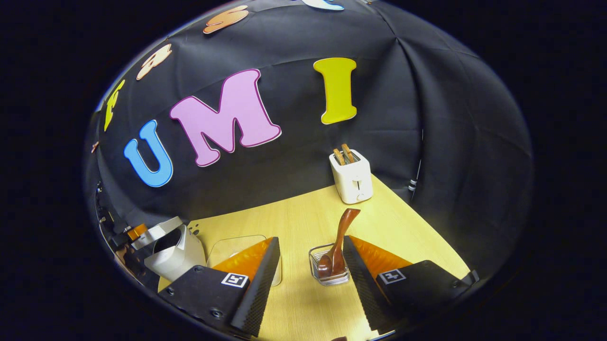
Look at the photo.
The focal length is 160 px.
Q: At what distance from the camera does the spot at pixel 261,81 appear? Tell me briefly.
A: About 39.6 centimeters.
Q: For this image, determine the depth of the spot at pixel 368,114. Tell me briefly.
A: Roughly 55.0 centimeters from the viewpoint.
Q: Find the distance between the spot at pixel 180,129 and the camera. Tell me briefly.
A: Depth: 39.8 centimeters.
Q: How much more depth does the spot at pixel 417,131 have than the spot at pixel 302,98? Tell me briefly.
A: Roughly 8.4 centimeters farther from the camera.
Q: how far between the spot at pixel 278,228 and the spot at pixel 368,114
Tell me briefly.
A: About 63.4 centimeters, straight-line.
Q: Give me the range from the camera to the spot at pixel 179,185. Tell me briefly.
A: Estimated at 52.7 centimeters.
